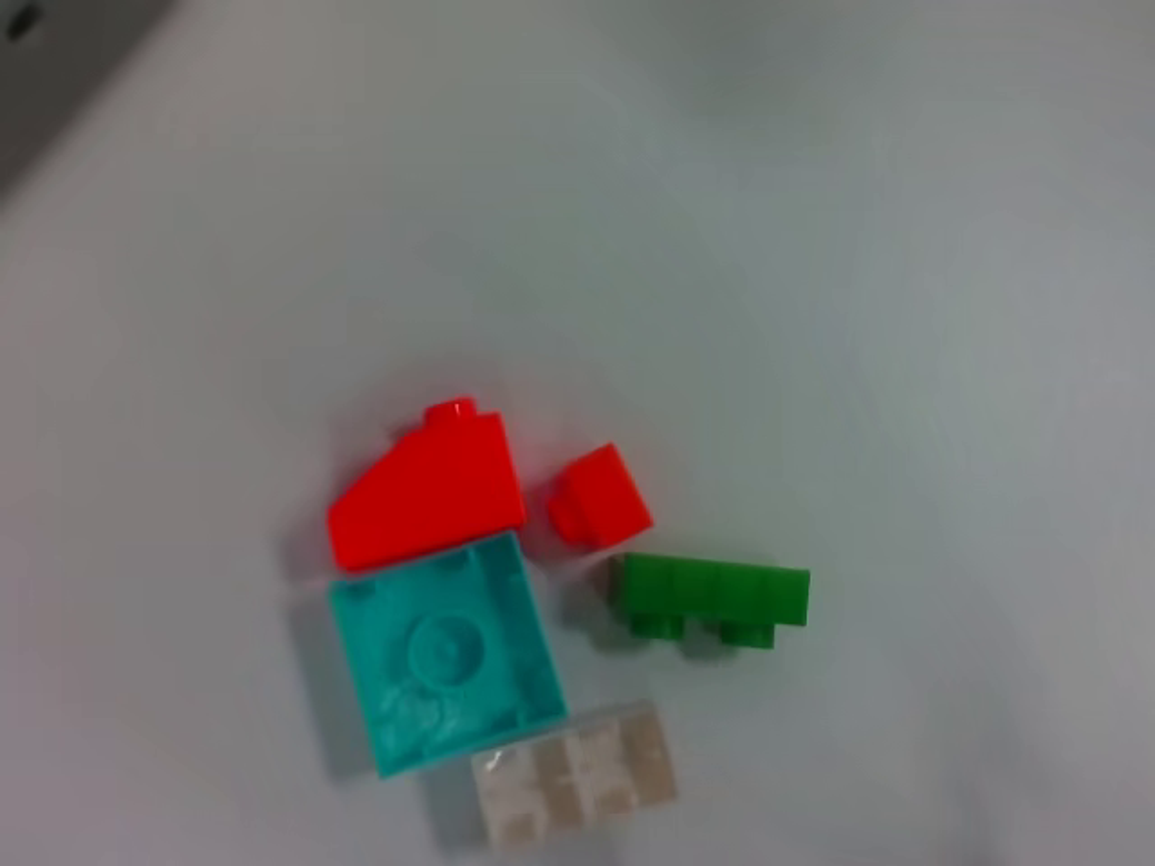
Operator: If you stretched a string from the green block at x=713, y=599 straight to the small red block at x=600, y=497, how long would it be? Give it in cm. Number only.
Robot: 2.6
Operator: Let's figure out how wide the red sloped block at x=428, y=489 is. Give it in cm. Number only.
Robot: 2.0
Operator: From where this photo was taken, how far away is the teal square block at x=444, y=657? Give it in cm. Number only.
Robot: 18.2
